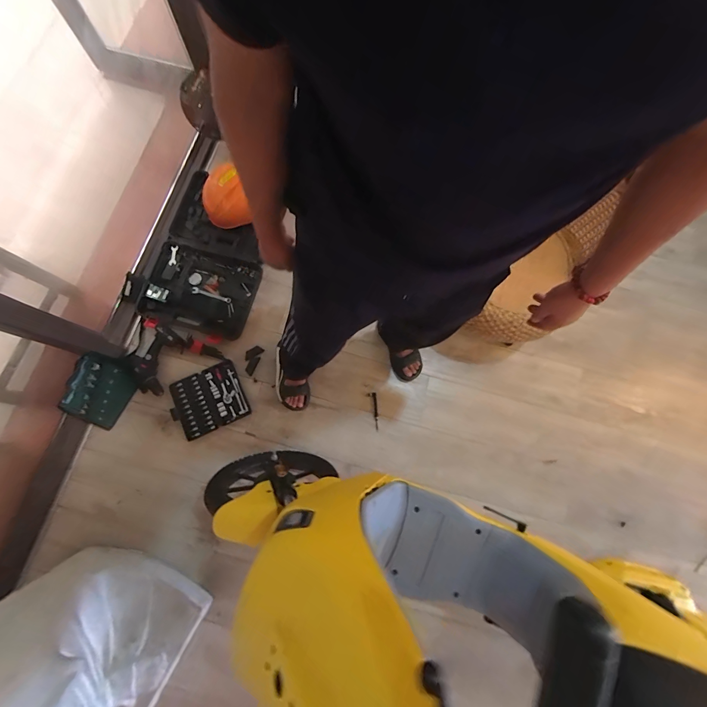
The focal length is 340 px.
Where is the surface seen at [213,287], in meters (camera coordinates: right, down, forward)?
(-0.563, -0.266, 1.365)

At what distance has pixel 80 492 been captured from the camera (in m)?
1.14

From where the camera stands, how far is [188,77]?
1322 mm

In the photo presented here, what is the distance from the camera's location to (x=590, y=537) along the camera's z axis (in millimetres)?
1124

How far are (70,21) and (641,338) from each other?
262.4 cm

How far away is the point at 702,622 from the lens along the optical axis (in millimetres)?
853

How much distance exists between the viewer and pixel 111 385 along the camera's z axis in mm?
1250

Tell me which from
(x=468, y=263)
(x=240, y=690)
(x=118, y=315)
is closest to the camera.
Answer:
(x=468, y=263)

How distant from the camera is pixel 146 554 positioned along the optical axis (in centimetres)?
106.0

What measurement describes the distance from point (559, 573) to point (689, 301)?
124.0 cm

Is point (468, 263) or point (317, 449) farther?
point (317, 449)

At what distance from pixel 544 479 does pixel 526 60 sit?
1293mm

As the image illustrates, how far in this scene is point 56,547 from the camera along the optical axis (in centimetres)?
105.4

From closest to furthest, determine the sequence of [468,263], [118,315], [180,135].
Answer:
1. [468,263]
2. [118,315]
3. [180,135]

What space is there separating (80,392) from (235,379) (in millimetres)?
529

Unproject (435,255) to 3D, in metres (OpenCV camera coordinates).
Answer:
(0.092, -0.109, 0.379)

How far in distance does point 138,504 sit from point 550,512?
4.627 feet

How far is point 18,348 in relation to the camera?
120.7 cm

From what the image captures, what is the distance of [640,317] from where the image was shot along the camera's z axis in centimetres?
138.2

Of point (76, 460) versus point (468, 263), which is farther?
point (76, 460)

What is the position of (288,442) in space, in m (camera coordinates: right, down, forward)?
(-0.240, 0.331, 1.257)

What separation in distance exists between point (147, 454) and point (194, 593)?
18.91 inches

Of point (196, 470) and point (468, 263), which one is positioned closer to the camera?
point (468, 263)
